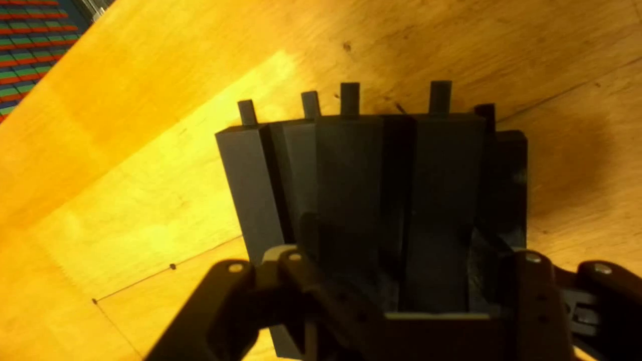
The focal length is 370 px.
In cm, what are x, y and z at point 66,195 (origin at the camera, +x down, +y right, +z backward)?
(0.9, -18.2, -26.1)

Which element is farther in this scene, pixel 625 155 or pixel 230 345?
pixel 625 155

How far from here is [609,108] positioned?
0.145 meters

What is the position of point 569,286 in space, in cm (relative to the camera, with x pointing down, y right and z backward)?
(3.3, 7.7, -11.6)

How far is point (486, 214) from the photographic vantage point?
6.17 inches

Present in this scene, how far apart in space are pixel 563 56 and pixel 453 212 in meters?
0.074

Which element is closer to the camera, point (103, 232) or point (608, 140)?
point (608, 140)

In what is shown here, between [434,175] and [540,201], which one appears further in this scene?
[540,201]

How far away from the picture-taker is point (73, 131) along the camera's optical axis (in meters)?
0.234

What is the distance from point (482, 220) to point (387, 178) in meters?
0.048

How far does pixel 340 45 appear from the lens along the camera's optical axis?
16.5cm

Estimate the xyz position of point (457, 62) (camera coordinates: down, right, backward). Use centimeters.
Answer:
(-5.1, 5.6, -15.5)

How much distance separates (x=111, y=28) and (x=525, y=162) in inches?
8.43

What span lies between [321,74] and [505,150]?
0.087 meters

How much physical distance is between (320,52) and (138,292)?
0.228 meters

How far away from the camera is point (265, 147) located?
0.604 feet

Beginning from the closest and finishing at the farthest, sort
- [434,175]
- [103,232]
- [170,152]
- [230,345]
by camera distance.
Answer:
[230,345]
[434,175]
[170,152]
[103,232]

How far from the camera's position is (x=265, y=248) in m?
0.208

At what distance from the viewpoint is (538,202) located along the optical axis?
168 millimetres

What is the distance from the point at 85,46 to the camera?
206 millimetres

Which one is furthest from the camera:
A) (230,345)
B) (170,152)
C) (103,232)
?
(103,232)

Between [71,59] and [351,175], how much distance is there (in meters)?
0.185

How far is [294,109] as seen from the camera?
0.605 ft
